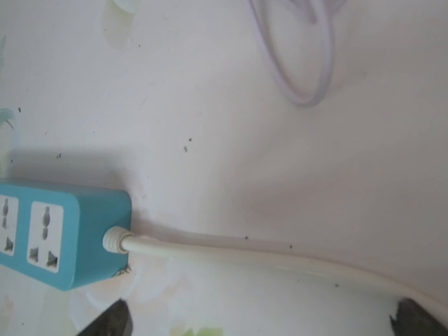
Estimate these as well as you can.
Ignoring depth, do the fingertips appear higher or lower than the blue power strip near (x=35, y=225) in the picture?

lower

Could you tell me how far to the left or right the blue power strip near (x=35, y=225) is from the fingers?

14 centimetres to the left

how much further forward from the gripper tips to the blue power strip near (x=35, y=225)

6 centimetres

